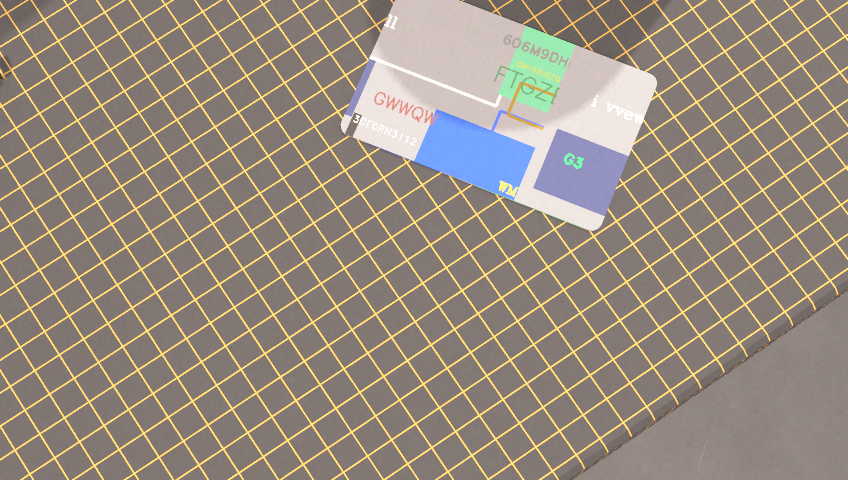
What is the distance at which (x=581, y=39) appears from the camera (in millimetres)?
535

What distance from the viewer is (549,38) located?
534 mm

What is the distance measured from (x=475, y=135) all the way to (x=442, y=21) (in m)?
0.039

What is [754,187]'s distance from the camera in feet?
1.717

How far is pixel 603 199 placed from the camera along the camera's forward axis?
20.54 inches

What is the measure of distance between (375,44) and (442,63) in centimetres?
2.2

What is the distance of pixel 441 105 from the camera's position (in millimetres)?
529

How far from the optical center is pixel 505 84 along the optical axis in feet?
1.740

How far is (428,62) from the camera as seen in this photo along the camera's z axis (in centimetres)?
53.2

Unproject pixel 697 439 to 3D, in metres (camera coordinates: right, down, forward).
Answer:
(0.181, 0.132, 1.134)

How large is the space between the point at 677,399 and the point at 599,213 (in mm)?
61

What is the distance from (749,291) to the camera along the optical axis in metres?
0.516

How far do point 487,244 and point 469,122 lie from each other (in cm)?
3.9

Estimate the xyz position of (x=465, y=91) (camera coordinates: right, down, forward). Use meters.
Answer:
(0.013, -0.046, 0.530)

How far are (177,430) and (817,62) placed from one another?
0.227 m

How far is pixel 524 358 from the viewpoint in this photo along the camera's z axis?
511mm

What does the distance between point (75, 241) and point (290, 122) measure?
0.075m

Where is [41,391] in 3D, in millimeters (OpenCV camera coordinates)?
(-114, 45, 509)
